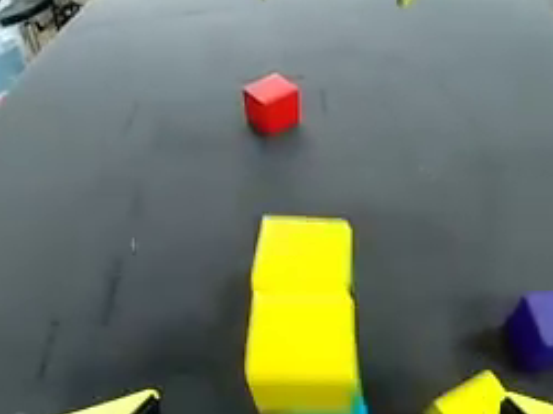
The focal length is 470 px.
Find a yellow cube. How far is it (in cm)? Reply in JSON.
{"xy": [302, 373], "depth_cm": 12.6}
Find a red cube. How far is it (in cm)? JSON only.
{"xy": [274, 100], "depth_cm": 32.2}
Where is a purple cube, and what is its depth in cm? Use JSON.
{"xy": [549, 329], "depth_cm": 20.0}
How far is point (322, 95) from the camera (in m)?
0.378
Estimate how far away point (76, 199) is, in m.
0.294
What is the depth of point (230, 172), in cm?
31.2
